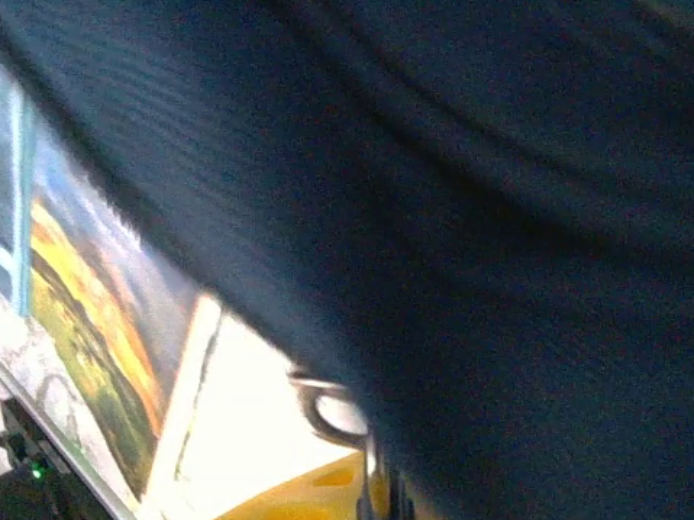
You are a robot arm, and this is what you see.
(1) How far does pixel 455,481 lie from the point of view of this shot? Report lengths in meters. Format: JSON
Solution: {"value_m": 0.075}
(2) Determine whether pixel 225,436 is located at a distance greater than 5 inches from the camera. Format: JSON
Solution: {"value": true}
